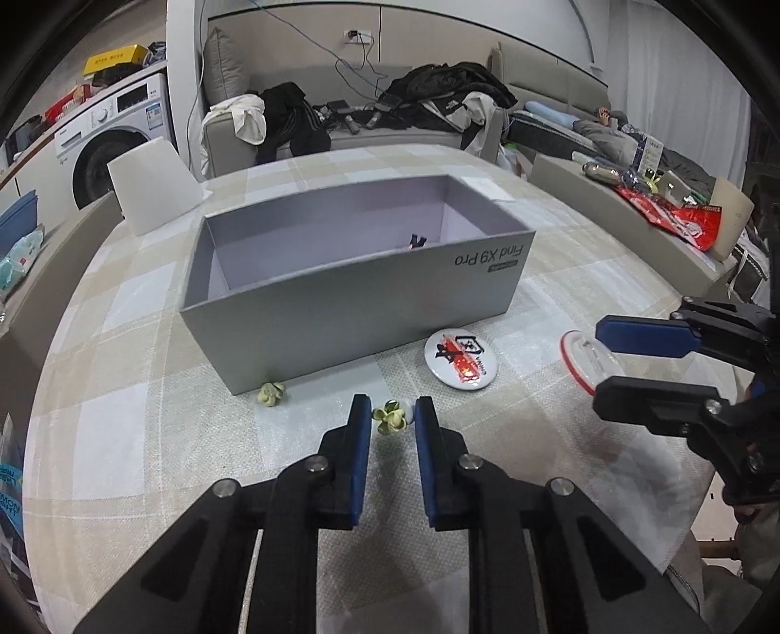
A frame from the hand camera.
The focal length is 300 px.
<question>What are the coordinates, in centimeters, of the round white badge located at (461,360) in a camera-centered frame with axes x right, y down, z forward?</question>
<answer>(3.9, 1.5, 15.8)</answer>
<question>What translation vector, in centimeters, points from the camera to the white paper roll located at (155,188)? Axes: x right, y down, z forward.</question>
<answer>(-30.3, -18.7, 26.4)</answer>
